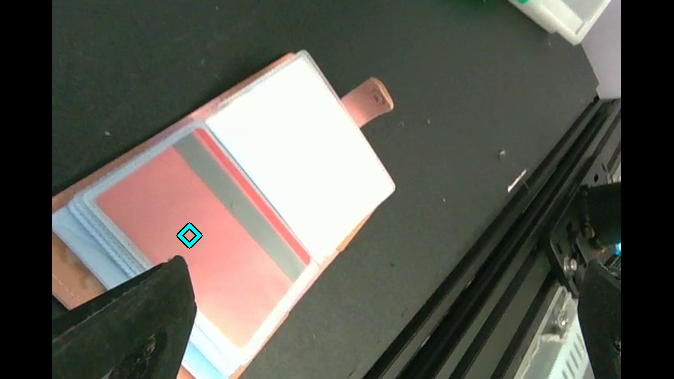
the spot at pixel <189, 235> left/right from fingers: Left: 3.3 inches.
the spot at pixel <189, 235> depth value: 6.9 inches.
